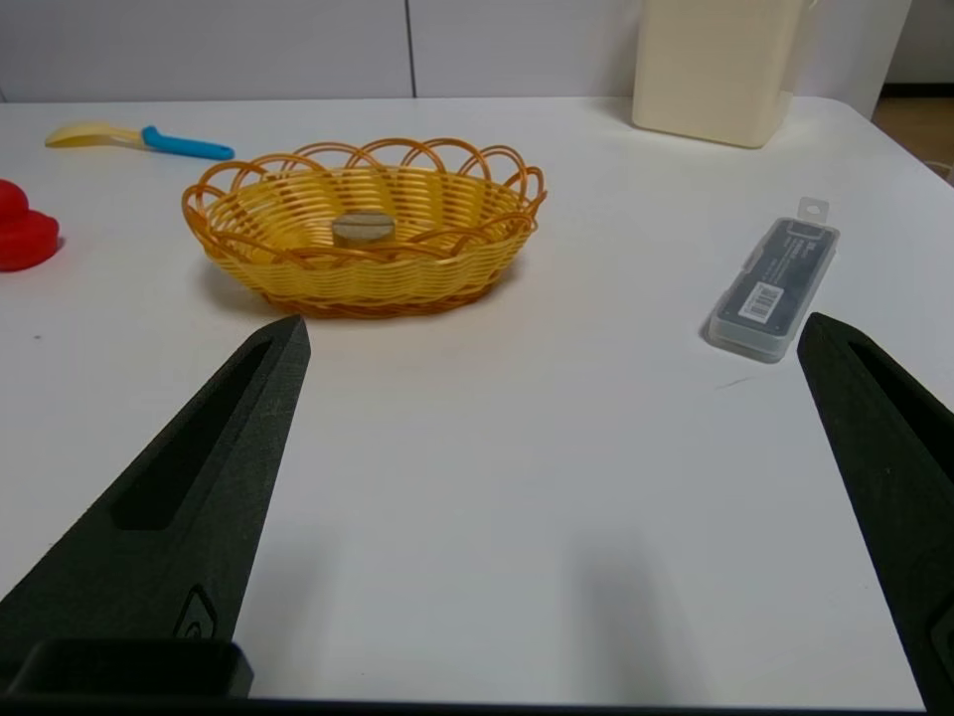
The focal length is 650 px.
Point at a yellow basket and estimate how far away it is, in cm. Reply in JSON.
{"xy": [263, 205], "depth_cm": 35.1}
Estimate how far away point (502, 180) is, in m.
0.463
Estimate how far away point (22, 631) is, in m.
0.061
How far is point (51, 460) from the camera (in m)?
0.255
